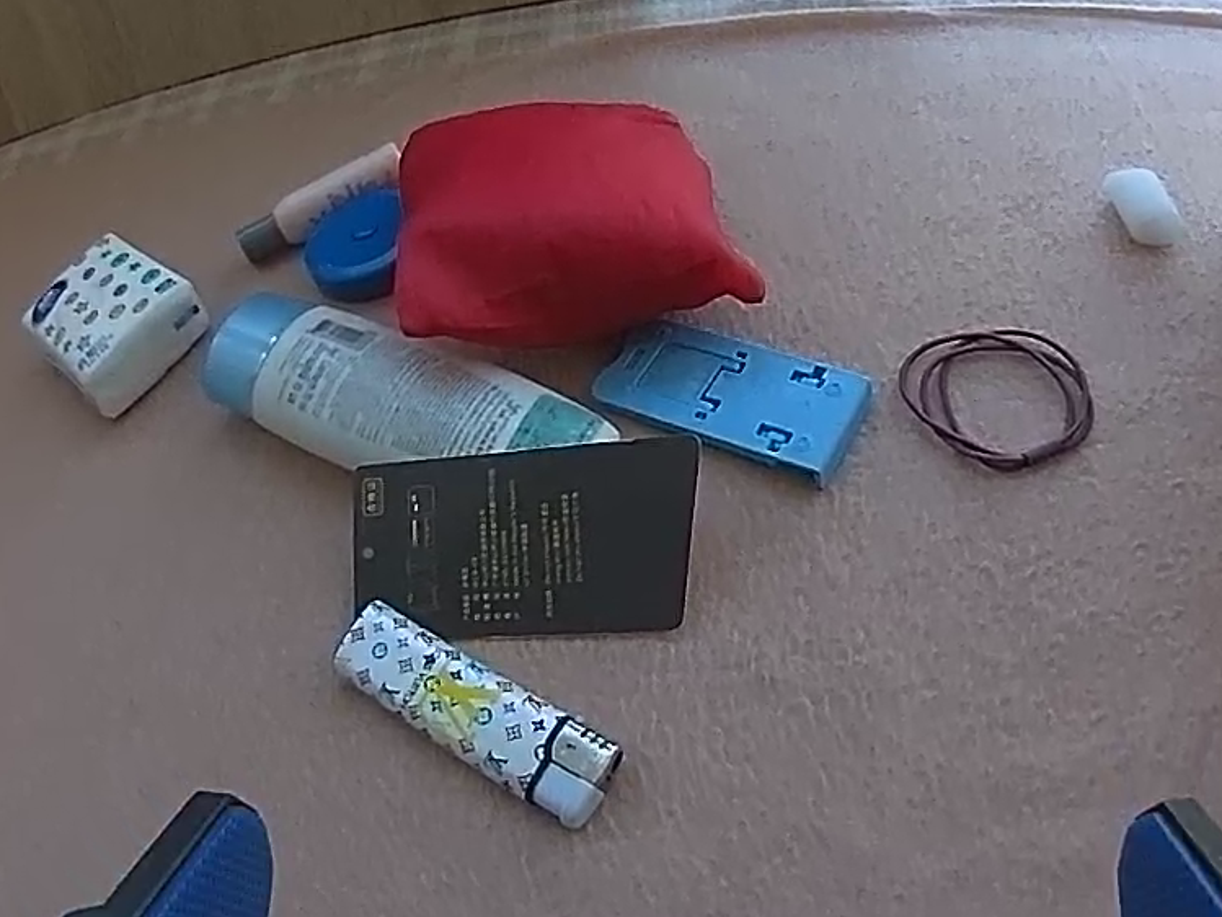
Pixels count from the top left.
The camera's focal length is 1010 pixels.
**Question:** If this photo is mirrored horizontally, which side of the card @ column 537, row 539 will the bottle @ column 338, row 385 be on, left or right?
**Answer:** right

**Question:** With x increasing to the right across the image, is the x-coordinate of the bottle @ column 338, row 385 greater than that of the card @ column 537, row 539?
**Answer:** no

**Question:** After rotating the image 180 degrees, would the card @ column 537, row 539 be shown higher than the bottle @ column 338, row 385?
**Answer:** yes

